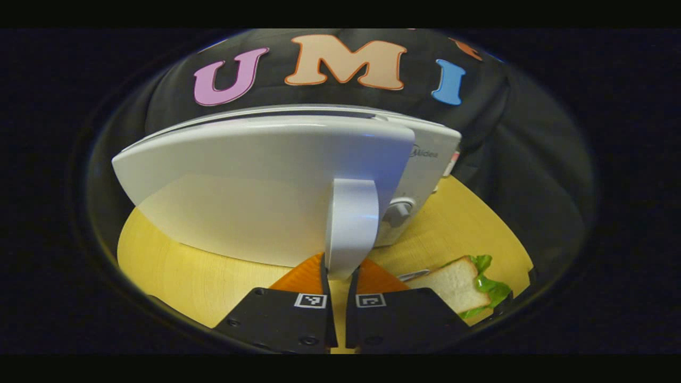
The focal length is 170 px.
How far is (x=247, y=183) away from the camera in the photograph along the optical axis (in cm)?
10.3

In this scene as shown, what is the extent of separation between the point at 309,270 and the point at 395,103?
0.546 m

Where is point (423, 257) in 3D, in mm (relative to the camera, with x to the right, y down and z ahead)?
(143, 124, 252)

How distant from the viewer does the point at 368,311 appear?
0.062 metres

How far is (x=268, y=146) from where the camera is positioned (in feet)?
0.278

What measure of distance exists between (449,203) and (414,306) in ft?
1.333

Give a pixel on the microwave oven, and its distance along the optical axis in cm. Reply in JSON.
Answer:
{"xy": [425, 159], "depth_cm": 14.0}

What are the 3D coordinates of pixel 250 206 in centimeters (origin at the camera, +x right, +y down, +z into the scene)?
(-7.0, 1.0, 11.9)

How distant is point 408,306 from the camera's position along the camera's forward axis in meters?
0.062

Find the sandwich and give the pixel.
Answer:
(457,284)

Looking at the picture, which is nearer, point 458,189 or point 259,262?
point 259,262

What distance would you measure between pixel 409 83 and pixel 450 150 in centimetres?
43.7

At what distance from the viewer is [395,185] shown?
0.105 metres

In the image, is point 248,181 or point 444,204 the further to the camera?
point 444,204

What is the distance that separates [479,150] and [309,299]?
84.9 cm

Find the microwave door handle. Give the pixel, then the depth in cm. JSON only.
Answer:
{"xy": [351, 229], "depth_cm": 8.2}

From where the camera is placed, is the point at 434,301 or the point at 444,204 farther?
the point at 444,204

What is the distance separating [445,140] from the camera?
4.81 inches

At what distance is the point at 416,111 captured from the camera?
45.9cm

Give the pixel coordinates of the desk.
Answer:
(175, 271)

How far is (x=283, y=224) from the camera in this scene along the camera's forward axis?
0.443 feet
